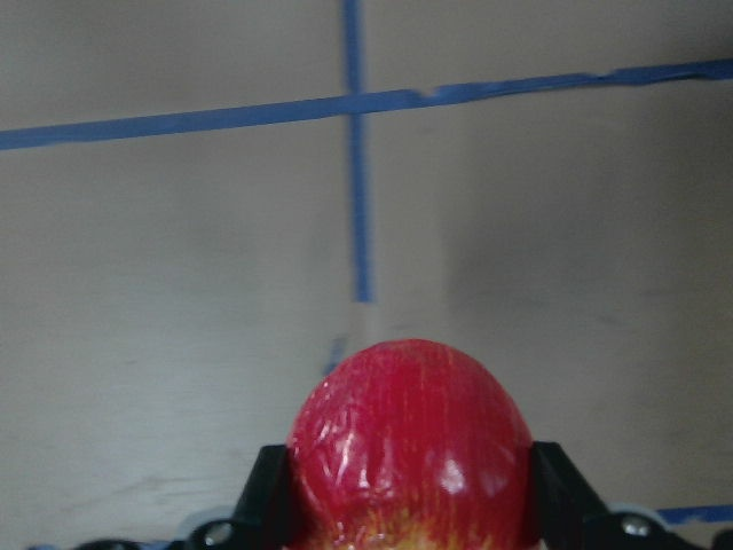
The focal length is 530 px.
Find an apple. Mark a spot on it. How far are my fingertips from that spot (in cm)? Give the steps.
Where the fingertips would meet: pixel (409, 470), depth ≈ 16.0 cm
Apple: pixel (408, 444), depth ≈ 13.4 cm
Ahead = object depth − fingertip depth = 13.4 − 16.0 = -2.6 cm
Right of the fingertips ≈ -0.2 cm
Down from the fingertips ≈ -1.6 cm
Total distance = √(ahead² + right² + down²) = √((-2.6)² + (-0.2)² + (-1.6)²) = 3.1 cm
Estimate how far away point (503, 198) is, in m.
0.28
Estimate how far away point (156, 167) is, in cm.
28.3
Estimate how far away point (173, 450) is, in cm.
30.1
